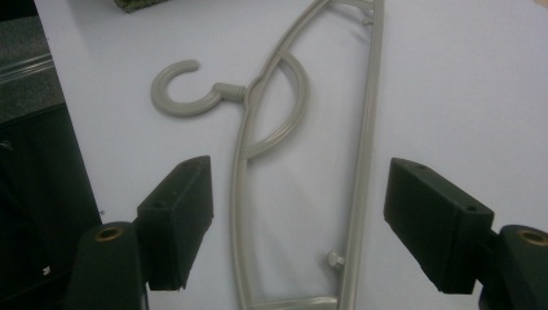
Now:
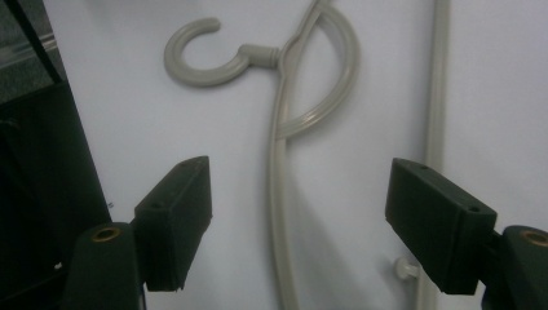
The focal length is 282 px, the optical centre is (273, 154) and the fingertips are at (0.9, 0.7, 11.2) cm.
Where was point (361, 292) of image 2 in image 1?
[303, 279]
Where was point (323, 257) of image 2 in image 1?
[274, 253]
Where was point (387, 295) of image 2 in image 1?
[323, 280]
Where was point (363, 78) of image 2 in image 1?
[313, 110]
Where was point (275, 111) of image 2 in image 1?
[240, 137]
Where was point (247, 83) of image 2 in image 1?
[219, 114]
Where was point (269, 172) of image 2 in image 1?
[232, 187]
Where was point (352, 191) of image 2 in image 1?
[299, 201]
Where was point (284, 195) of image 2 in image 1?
[244, 206]
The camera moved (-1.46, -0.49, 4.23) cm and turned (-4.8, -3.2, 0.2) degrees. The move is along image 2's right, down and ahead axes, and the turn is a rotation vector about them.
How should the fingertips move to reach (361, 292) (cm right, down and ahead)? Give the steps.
Same point in image 1: (303, 279)
Lens distortion: small
Without the rotation = (303, 279) rotated by (4.8, 3.2, -0.2) degrees = (318, 252)
Shift in x = 318 - 361 = -43 px
Pixels from centre = 318 - 273 = 45 px
Depth = (focal length * move right - pixels from centre * move ahead) / shift = (282 * (-1.46) - 45 * 4.23) / (-43) = (-411.72 - 190.35) / (-43) = -602.07 / (-43) = 14.0 cm
Right of the camera = (x - centre x) * depth / focal length = (361 - 273) * 14.0 / 282 = 4.4 cm
Down from the camera = (y - centre y) * depth / focal length = (292 - 154) * 14.0 / 282 = 6.9 cm
Offset = (right, down, depth) - fingertips = (4.4, 6.9, 14.0) - (0.9, 0.7, 11.2) = (3.5, 6.2, 2.8) cm
Between the fingers? no
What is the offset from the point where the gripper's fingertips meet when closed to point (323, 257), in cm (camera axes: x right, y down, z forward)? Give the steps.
Same point in image 1: (274, 253)
Lens distortion: small
Without the rotation = (274, 253) rotated by (4.8, 3.2, -0.2) degrees = (290, 227)
Shift in x = 290 - 323 = -33 px
Pixels from centre = 290 - 273 = 17 px
Depth = (focal length * move right - pixels from centre * move ahead) / shift = (282 * (-1.46) - 17 * 4.23) / (-33) = (-411.72 - 71.91) / (-33) = -483.63 / (-33) = 14.7 cm
Right of the camera = (x - centre x) * depth / focal length = (323 - 273) * 14.7 / 282 = 2.6 cm
Down from the camera = (y - centre y) * depth / focal length = (257 - 154) * 14.7 / 282 = 5.4 cm
Offset = (right, down, depth) - fingertips = (2.6, 5.4, 14.7) - (0.9, 0.7, 11.2) = (1.7, 4.7, 3.5) cm
Between the fingers? no
